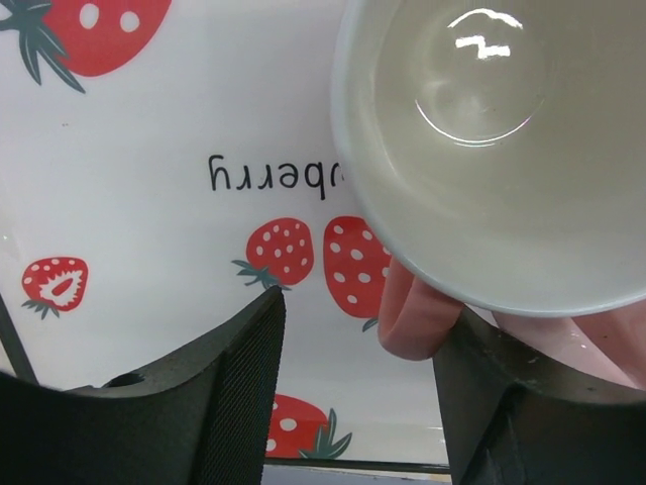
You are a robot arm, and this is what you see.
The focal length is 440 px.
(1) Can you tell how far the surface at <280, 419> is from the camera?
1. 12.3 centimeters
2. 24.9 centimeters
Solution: 2
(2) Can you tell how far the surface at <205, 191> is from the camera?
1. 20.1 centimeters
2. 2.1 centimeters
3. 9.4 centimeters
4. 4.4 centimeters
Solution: 1
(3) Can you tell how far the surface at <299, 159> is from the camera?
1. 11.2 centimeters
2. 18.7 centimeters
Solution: 2
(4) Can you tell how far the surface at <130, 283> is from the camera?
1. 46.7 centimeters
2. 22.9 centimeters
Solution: 2
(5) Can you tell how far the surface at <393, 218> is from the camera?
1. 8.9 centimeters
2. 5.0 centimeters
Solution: 1
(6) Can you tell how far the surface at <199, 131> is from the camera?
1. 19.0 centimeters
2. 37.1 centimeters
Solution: 1
